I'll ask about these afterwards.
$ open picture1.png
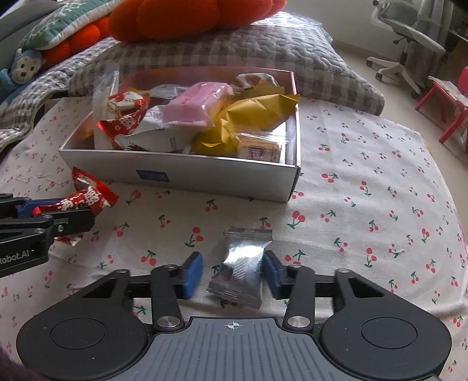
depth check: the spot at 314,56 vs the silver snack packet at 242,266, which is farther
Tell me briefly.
The spot at 314,56, it's more distant.
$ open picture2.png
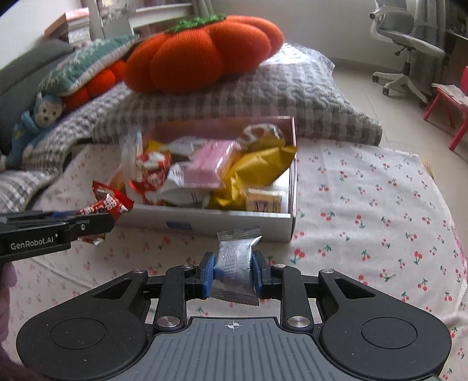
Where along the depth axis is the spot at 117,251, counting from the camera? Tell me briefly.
Roughly 25.7 centimeters.
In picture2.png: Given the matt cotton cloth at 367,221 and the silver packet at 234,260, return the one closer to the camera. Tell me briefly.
Going with the silver packet.
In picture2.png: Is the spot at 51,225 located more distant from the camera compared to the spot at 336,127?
No.
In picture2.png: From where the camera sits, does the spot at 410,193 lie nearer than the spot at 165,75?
Yes.
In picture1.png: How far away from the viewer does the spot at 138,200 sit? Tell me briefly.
The depth is 20.0 centimeters.
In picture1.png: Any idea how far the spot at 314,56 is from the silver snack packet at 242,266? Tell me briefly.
Looks like 33.7 centimeters.
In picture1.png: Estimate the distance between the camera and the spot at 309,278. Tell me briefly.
Roughly 8.1 centimeters.
